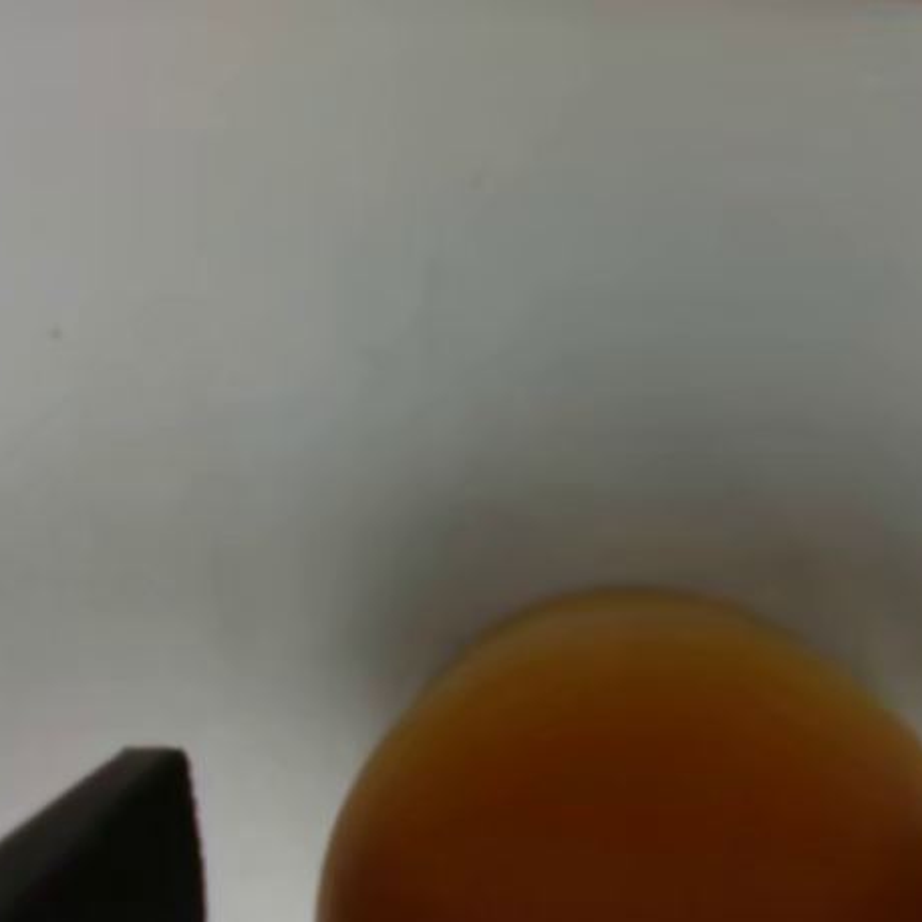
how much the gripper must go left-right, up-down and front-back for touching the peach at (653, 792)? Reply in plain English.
Move 0.1 cm right, 0.8 cm up and 1.0 cm back.
